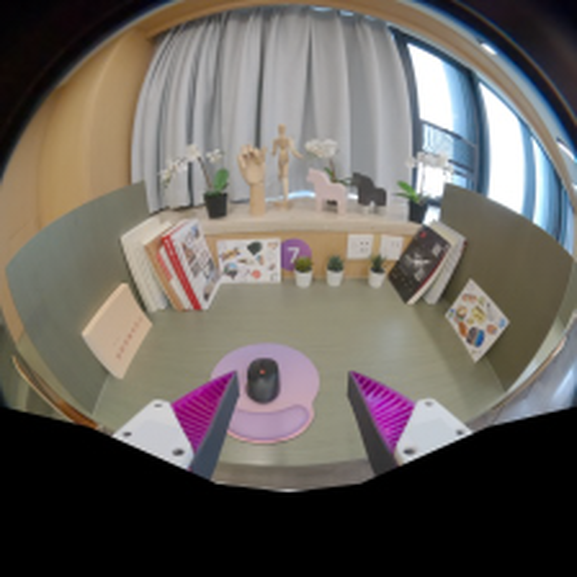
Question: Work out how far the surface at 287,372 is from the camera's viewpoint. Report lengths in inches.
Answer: Approximately 18.1 inches

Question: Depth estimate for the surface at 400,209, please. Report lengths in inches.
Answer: Approximately 34.7 inches

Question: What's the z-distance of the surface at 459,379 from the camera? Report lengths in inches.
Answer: Approximately 15.4 inches

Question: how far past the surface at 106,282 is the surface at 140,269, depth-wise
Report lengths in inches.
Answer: Approximately 4.6 inches

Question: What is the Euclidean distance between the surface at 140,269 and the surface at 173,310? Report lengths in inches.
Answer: Approximately 6.7 inches

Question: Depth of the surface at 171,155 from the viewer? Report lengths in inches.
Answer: Approximately 30.6 inches

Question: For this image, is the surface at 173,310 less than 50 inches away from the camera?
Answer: Yep

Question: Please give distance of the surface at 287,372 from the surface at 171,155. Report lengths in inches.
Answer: Approximately 38.8 inches

